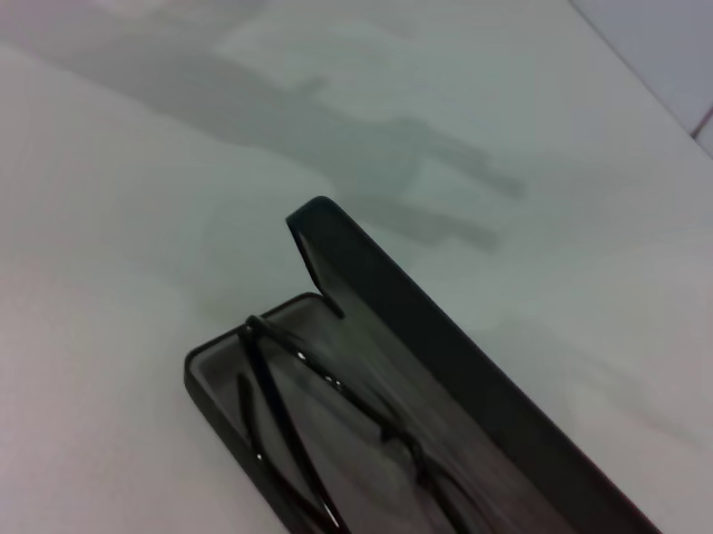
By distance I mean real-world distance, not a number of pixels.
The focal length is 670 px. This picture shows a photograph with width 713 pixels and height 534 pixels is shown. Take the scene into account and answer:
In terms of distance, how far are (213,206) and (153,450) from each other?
4.51 inches

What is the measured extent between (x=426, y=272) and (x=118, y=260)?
0.132 m

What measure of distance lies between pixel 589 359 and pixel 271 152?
0.585 ft

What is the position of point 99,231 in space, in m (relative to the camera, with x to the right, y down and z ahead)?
(-0.107, -0.015, 0.276)

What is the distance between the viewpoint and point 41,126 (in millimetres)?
303

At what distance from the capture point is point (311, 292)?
0.915ft

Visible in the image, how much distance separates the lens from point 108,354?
244 millimetres

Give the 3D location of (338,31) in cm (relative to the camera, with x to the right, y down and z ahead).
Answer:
(-1.6, -14.3, 41.0)

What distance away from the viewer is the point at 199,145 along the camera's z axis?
0.321m

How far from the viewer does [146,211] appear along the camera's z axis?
0.289m

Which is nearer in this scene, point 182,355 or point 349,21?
point 182,355

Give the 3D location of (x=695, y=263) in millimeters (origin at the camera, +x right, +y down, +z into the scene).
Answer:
(178, -3, 365)

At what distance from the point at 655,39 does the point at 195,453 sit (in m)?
0.374

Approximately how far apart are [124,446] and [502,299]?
0.174m

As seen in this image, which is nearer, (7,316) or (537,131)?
(7,316)

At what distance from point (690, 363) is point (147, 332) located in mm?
244

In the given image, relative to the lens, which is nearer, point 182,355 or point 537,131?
point 182,355

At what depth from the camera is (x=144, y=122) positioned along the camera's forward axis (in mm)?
321

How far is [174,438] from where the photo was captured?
0.232 meters

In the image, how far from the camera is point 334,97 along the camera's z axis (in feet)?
1.216

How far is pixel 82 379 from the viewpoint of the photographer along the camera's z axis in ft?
0.775
